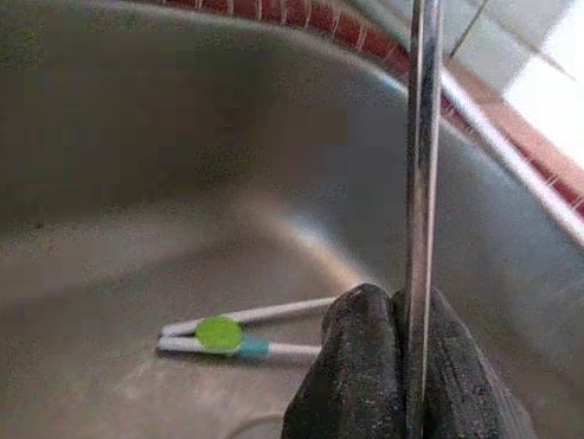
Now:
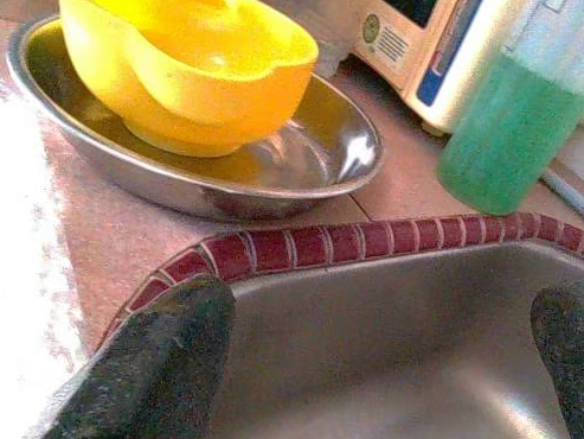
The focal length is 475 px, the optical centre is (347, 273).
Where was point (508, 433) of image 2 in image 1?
[313, 264]
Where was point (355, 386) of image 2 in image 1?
[116, 216]
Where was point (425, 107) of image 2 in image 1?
out of view
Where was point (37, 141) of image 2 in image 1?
out of view
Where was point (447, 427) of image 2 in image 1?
[243, 263]
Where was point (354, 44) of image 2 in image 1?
out of view
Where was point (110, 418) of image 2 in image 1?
out of view
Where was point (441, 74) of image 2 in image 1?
out of view
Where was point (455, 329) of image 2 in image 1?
[237, 149]
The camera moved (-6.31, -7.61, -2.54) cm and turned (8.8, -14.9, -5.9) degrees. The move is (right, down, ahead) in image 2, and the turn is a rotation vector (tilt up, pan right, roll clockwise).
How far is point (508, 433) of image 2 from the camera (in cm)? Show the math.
Match in image 1: (313, 264)
Lens distortion: small
Corrected for the turn = (313, 264) rotated by (-8.8, 14.9, 5.9) degrees = (435, 341)
Disparity in y = 341 − 433 = -92 px
Pixels from centre = 341 − 273 = 68 px
Depth = (focal length × move down − pixels from centre × move ahead) / disparity = (475 × (-7.61) − 68 × (-2.54)) / (-92) = (-3614.75 − (-172.72)) / (-92) = -3442.03 / (-92) = 37.4 cm
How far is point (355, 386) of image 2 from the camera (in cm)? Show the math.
Match in image 1: (116, 216)
Lens distortion: small
Corrected for the turn = (116, 216) rotated by (-8.8, 14.9, 5.9) degrees = (258, 276)
Disparity in y = 276 − 386 = -110 px
Pixels from centre = 276 − 273 = 3 px
Depth = (focal length × move down − pixels from centre × move ahead) / disparity = (475 × (-7.61) − 3 × (-2.54)) / (-110) = (-3614.75 − (-7.62)) / (-110) = -3607.13 / (-110) = 32.8 cm
